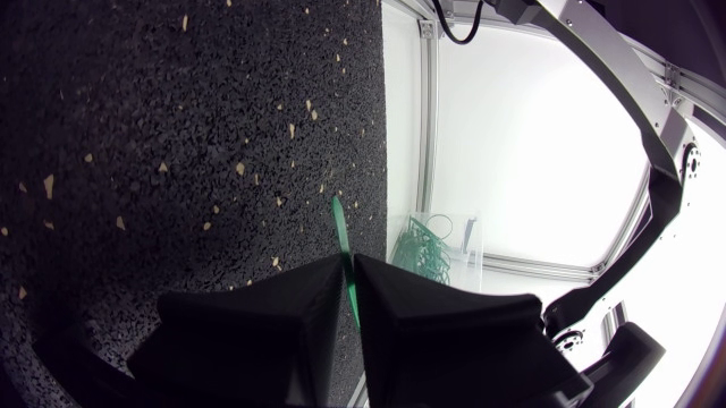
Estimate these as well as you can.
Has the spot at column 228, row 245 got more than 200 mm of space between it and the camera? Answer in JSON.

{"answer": false}

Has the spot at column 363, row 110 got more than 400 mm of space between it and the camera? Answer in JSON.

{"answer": false}

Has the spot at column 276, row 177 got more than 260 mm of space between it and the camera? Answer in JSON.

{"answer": false}

